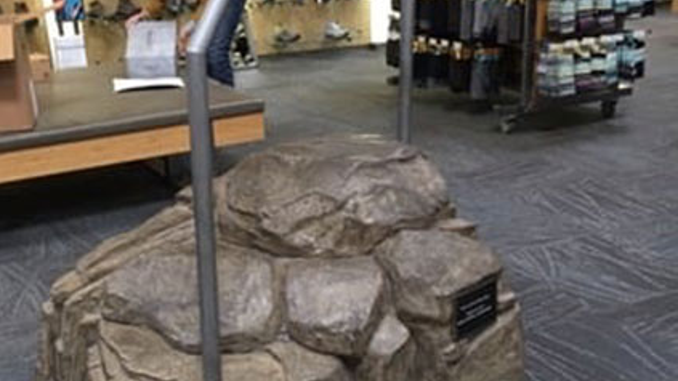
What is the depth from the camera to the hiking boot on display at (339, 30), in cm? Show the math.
Edges: (324, 32), (350, 32)
Real span across the line of sight ~ 24.9 cm
Span in pixels = 350 - 324 = 26 px
Focal length ~ 820 px
Depth = focal length * real span / span in pixels = 820 * 24.9 / 26 = 785.3 cm
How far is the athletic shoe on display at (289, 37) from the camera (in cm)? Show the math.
Edges: (273, 38), (301, 38)
Real span across the line of sight ~ 26.2 cm
Span in pixels = 301 - 273 = 28 px
Depth = focal length * real span / span in pixels = 820 * 26.2 / 28 = 767.3 cm
